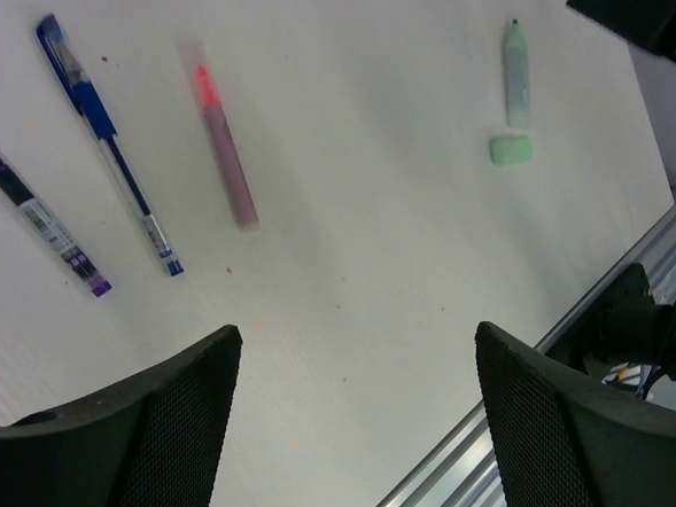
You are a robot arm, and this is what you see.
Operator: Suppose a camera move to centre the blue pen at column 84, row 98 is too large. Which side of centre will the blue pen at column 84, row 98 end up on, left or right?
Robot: right
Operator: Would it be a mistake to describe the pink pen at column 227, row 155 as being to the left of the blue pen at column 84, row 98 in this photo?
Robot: yes
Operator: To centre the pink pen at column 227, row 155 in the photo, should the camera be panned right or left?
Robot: left
